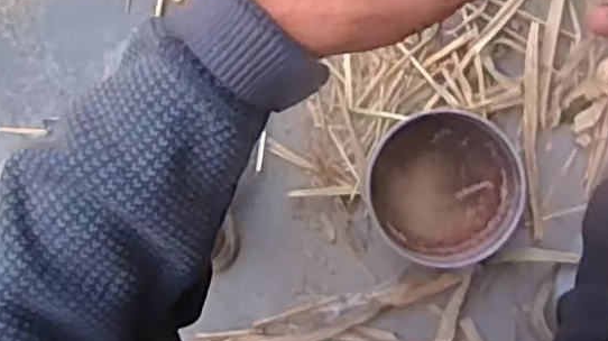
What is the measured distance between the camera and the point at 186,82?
31.3cm

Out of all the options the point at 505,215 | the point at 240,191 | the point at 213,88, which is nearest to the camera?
the point at 213,88

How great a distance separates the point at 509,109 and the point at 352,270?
25.3 cm

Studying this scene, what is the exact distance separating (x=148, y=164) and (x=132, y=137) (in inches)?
0.51

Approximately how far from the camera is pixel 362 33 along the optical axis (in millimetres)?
316

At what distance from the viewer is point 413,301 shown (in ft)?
2.84

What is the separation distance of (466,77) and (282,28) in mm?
576

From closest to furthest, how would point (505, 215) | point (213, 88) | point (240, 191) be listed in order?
point (213, 88), point (505, 215), point (240, 191)

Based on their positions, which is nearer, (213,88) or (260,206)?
(213,88)

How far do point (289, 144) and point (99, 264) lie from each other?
1.846 ft

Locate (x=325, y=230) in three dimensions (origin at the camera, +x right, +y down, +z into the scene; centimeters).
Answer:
(2.5, 6.9, 89.1)

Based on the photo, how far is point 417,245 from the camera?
2.812 ft

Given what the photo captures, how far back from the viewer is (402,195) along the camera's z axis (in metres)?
0.87

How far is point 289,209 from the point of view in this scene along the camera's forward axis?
35.32 inches

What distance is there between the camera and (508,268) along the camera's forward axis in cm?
86.2

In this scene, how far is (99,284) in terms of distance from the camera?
1.114ft

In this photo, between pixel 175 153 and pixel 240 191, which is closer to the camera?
pixel 175 153

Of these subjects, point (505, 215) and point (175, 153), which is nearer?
point (175, 153)

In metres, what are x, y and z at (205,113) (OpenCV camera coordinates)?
(-0.040, -0.023, 0.318)

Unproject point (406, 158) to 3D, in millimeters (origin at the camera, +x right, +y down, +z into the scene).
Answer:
(115, -13, 869)

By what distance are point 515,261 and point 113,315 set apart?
607 millimetres

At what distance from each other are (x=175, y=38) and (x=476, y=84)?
58.8 centimetres

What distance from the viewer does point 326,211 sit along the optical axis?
0.89m
